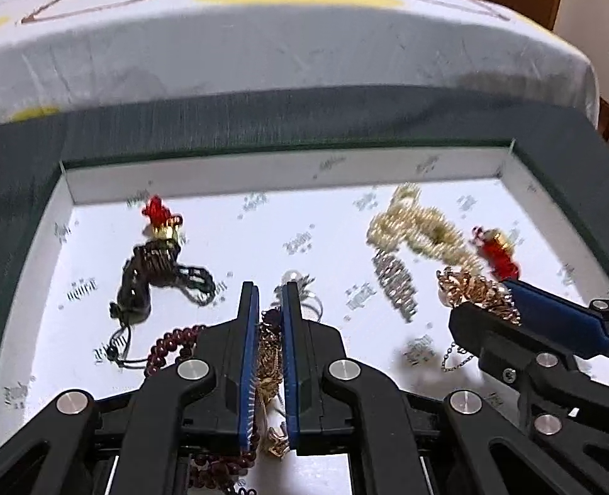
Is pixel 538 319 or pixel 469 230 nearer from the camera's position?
pixel 538 319

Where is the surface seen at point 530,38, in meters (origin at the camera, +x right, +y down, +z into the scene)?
(0.327, -0.277, 0.417)

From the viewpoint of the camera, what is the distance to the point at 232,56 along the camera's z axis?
1.185ft

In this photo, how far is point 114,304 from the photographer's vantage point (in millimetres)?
176

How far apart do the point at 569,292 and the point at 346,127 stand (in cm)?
23.2

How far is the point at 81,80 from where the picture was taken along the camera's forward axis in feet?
1.100

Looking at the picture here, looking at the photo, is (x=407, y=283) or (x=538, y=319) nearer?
(x=538, y=319)

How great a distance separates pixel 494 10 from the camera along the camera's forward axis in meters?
0.530

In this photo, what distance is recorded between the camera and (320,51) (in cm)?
37.8

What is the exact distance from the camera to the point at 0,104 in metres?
0.319

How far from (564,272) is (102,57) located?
458mm

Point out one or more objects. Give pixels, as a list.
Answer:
- gold chain (270, 372)

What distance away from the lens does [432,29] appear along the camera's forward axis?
0.387 metres

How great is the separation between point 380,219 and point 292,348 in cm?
14.9

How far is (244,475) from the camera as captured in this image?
0.135m

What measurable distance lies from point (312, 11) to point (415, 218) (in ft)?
0.876

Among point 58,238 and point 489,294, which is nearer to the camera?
point 489,294

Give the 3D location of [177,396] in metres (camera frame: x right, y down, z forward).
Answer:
(-0.025, 0.031, 0.072)
